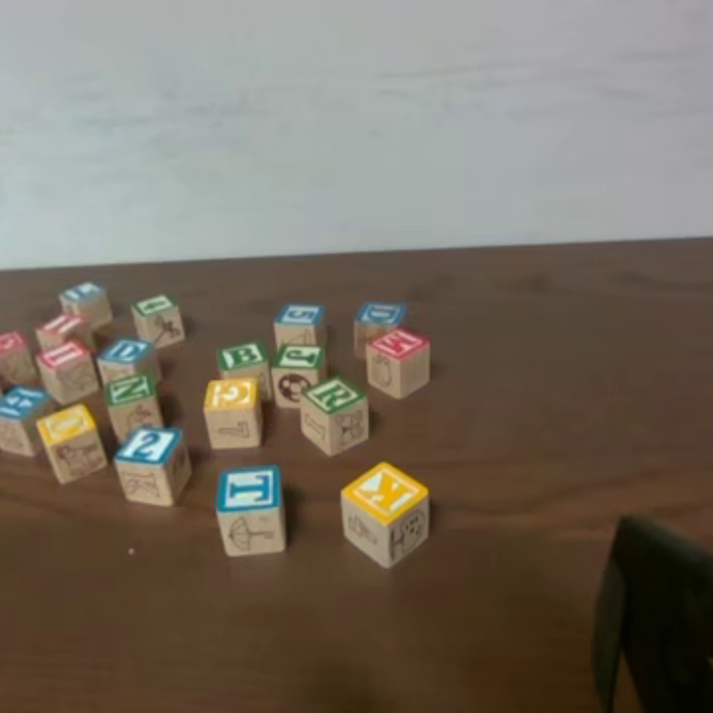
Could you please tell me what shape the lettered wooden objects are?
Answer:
Cubes
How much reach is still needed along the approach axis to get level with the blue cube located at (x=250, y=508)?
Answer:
0.170 m more.
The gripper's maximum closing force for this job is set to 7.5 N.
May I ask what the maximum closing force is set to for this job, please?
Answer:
7.5 N
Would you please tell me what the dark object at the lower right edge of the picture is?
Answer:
It appears to be part of the robot's or hand-held gripper, likely a black finger.
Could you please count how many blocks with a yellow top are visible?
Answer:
There are three blocks with a yellow top.
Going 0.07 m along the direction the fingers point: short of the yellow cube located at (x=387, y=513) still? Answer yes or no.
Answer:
Yes
